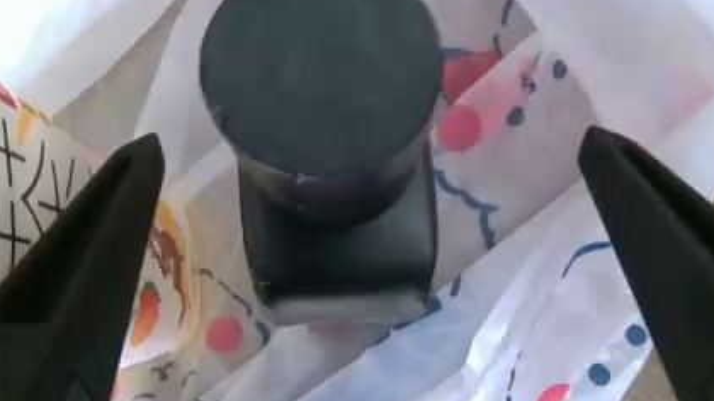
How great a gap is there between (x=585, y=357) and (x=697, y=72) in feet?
0.209

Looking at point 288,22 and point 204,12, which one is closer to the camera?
point 288,22

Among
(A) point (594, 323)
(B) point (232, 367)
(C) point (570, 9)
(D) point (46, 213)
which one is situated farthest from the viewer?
(B) point (232, 367)

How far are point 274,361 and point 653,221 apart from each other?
0.121 m

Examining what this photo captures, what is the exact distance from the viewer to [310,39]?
2.68 inches

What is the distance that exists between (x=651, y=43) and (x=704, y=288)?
0.066 m

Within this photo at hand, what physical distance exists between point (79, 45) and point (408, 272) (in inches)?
5.47

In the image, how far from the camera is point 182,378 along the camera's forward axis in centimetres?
17.6

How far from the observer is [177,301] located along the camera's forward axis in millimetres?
160

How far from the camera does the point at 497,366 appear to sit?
13.1 cm

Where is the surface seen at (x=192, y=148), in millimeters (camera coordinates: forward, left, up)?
(198, 60, 19)

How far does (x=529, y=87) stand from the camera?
0.196 meters

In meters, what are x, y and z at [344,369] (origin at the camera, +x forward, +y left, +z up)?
(0.174, 0.004, -0.052)

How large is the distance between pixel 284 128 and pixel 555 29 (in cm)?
11.1

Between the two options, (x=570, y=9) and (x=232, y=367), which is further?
(x=232, y=367)

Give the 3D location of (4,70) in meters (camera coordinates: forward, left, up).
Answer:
(0.166, 0.111, 0.041)

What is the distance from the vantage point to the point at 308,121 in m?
0.065

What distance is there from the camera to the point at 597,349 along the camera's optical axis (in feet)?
0.387

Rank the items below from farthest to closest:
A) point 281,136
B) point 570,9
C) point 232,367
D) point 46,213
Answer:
point 232,367
point 570,9
point 46,213
point 281,136

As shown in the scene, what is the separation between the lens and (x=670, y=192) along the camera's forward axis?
99 millimetres

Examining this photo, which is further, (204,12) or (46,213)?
(204,12)

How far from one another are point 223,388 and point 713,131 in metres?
0.148

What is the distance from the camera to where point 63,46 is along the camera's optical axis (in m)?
0.172
